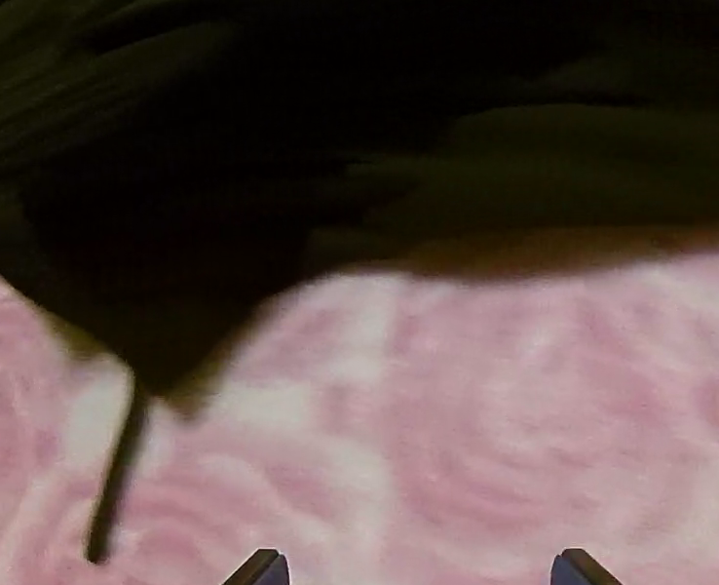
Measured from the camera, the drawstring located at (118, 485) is 24.1 cm away.
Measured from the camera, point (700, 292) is 19.8 cm away.
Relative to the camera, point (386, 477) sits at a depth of 20.8 cm.
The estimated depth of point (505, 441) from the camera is 20.0 cm.
